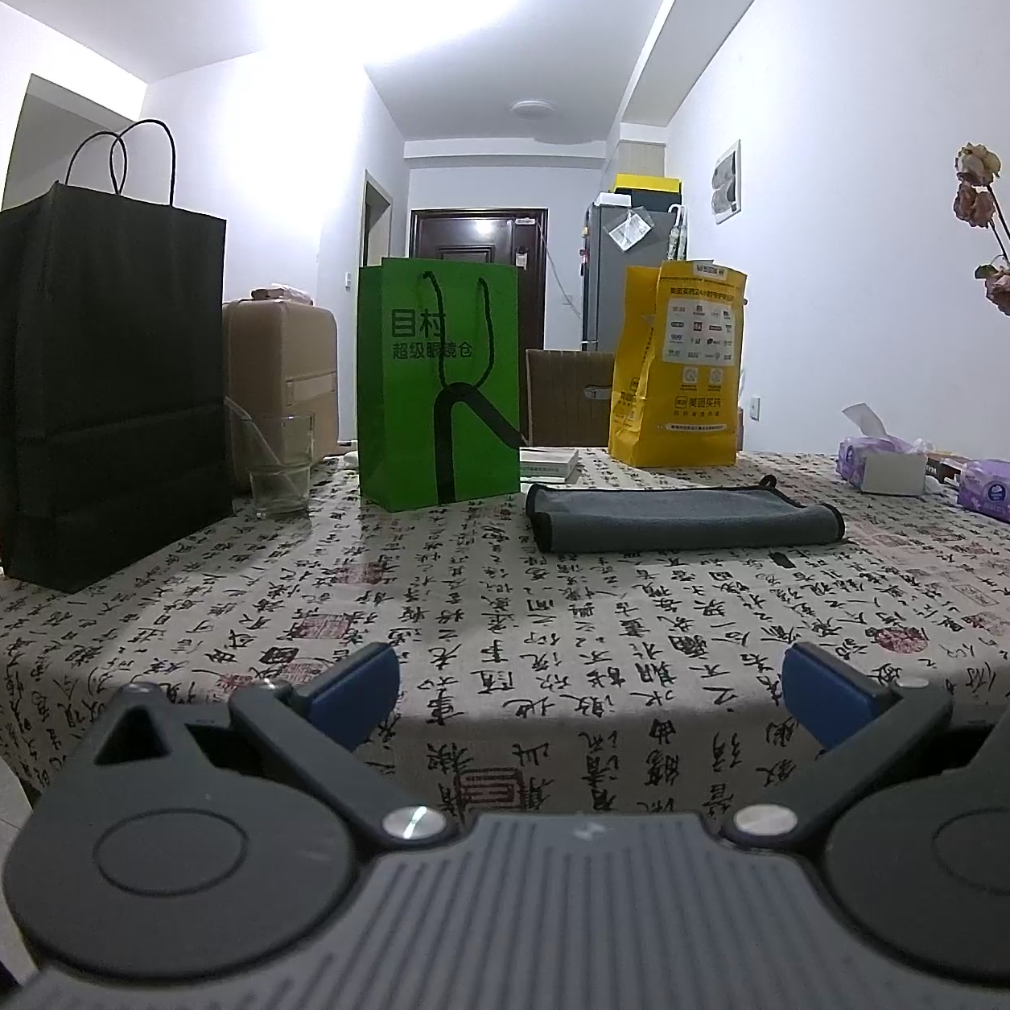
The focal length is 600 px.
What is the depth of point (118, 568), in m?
0.400
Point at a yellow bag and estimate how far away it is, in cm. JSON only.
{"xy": [680, 365], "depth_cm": 84.2}
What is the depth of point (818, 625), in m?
0.379
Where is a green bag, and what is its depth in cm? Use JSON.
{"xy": [439, 383], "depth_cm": 62.2}
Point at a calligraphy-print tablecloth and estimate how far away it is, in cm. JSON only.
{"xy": [514, 632], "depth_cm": 36.3}
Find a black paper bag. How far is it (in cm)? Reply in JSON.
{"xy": [105, 383], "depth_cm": 36.7}
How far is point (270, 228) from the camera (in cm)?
257.0
